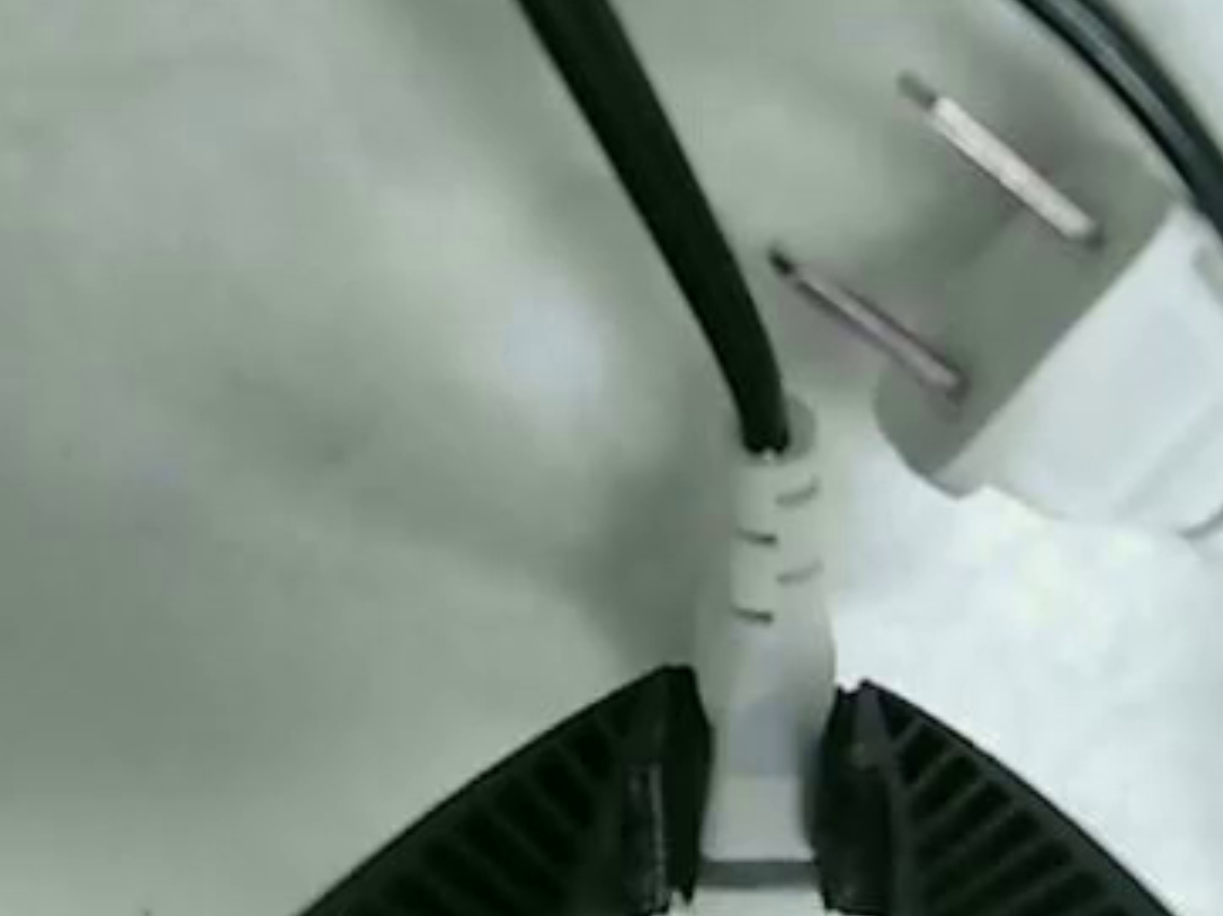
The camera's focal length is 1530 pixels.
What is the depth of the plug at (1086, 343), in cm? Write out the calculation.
True size ~ 2.3 cm
Endpoints: (1030, 506), (1147, 171)
Size in pixels = sqrt((1147 - 1030)**2 + (506 - 171)**2) = 355 px
Distance from the camera = focal length * true size / size in pixels = 1530 * 2.3 / 355 = 9.9 cm
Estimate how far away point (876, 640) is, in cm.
13.1
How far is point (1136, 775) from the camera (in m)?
0.141
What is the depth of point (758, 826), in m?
0.126
